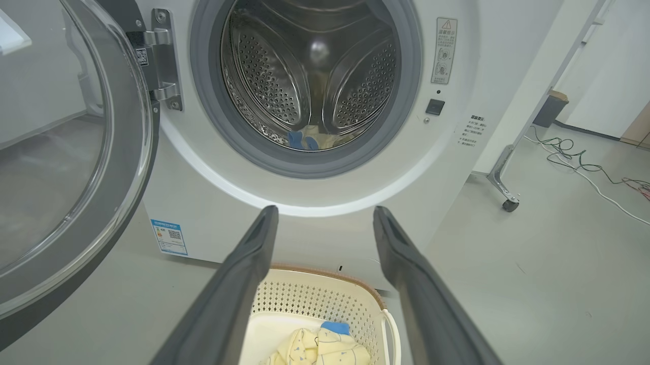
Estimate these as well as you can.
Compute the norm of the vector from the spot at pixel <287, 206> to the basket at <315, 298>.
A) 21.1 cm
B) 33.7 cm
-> A)
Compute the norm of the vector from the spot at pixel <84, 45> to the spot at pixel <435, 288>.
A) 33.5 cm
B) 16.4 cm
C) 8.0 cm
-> A)
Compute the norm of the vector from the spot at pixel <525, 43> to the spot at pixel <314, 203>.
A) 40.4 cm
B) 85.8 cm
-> A)
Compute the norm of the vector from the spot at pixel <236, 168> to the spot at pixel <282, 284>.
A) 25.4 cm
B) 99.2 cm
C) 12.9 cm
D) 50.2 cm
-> A)
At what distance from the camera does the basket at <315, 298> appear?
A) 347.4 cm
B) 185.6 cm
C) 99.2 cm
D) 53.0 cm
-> D)
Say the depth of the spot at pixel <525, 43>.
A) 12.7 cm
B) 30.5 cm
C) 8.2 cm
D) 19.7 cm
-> B)
